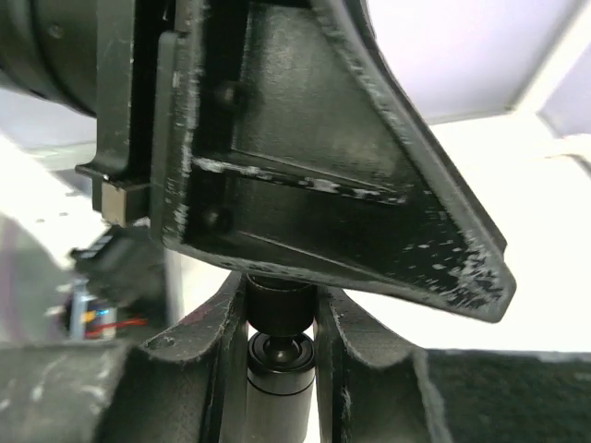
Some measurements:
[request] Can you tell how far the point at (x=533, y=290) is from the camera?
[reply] Roughly 50.5 cm from the viewpoint.
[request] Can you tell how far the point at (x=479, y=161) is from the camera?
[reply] Roughly 60.3 cm from the viewpoint.
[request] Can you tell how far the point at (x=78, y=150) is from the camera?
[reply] Roughly 61.1 cm from the viewpoint.
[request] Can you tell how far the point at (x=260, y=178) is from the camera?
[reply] Roughly 8.3 cm from the viewpoint.
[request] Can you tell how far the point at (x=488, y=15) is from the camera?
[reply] Roughly 59.4 cm from the viewpoint.
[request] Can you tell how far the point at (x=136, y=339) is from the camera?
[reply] Roughly 43.9 cm from the viewpoint.
